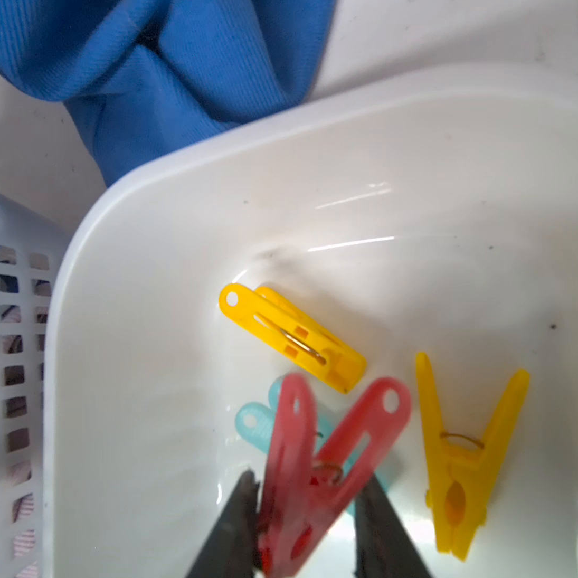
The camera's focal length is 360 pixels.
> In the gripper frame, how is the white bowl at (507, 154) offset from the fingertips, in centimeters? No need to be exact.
Right: 4 centimeters; up: 8 centimeters; forward: 2 centimeters
